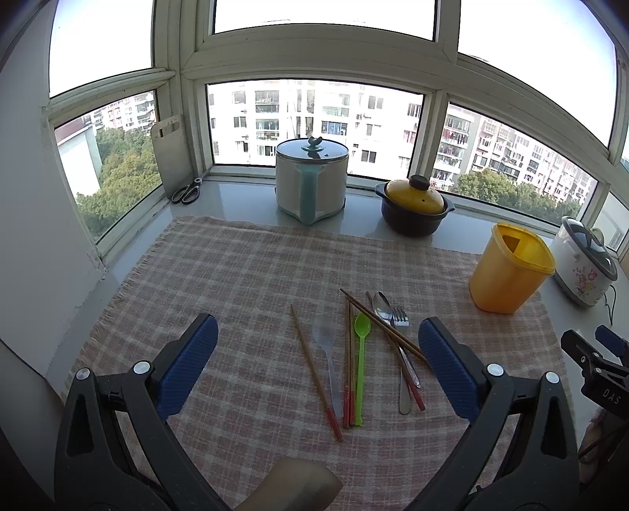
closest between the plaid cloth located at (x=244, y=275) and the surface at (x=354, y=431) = surface at (x=354, y=431)
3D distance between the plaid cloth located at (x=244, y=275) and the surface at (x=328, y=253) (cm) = 17
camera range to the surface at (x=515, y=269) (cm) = 28
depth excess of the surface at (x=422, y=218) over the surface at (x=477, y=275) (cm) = 9
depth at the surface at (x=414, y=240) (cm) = 52
